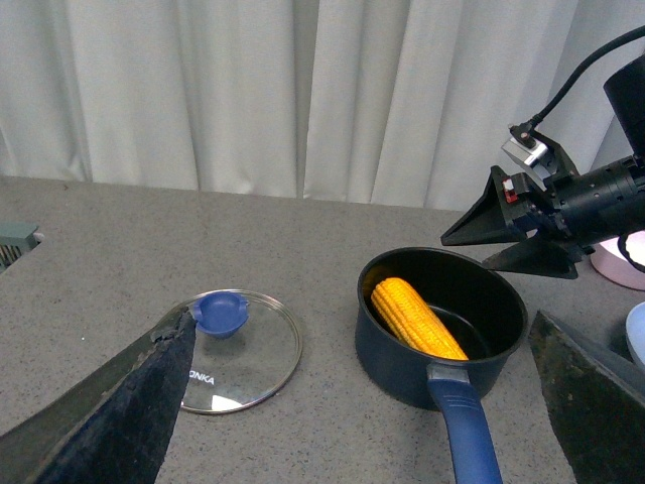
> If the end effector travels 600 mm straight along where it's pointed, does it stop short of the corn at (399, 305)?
no
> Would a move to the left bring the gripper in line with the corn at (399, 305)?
no
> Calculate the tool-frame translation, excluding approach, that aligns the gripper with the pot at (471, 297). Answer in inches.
The sideways and vertical offset from the gripper's axis to the pot at (471, 297) is 6.4 in to the right and 8.4 in down.
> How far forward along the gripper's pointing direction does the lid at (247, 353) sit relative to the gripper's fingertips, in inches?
Estimated 9.3 in.
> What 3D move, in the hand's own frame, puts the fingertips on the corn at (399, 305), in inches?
The gripper should go 2.9 in to the right, 7.8 in down and 10.3 in forward.
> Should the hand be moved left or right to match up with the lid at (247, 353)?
Left, I think.
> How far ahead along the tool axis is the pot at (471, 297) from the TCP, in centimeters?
Approx. 29.3 cm.
